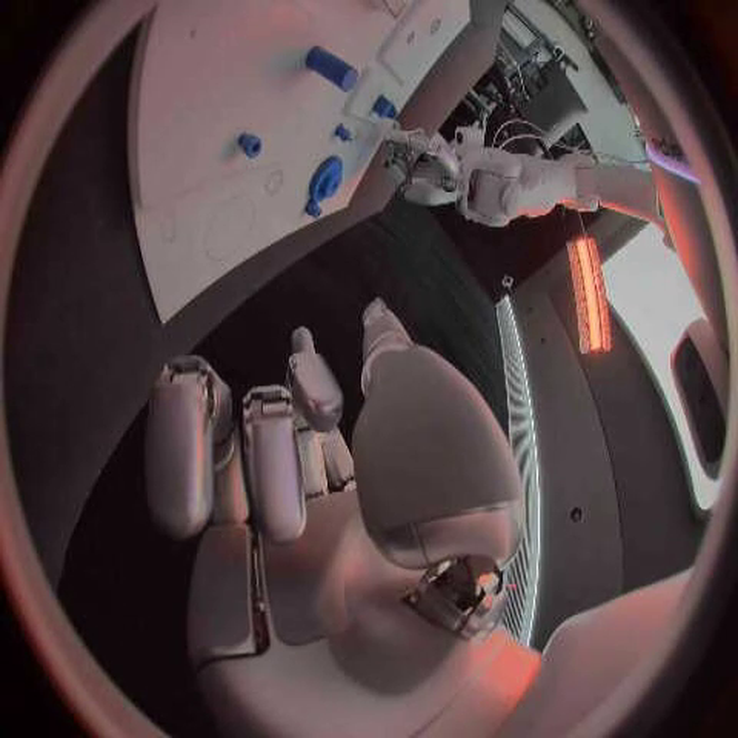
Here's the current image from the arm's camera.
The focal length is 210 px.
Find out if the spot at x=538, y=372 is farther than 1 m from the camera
yes
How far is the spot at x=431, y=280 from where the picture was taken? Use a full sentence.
The distance between the lens and the spot at x=431, y=280 is 1.64 m.
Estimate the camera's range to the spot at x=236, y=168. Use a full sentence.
The picture puts the spot at x=236, y=168 at a depth of 0.12 m.
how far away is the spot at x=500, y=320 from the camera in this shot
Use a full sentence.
Along the camera's viewing axis, the spot at x=500, y=320 is 2.21 m out.
